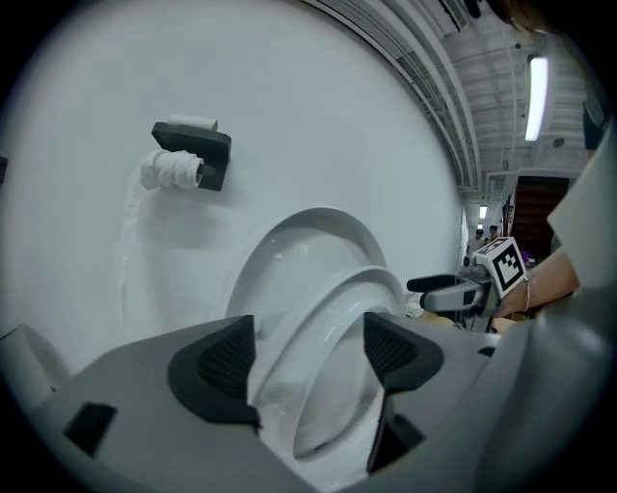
The distance from the camera to the spot at (408, 177) comes out to 72.5 cm.
As far as I can tell, the spot at (388, 224) is 63.3 cm from the camera.
The z-distance from the camera to the spot at (323, 163) is 43.6 cm.
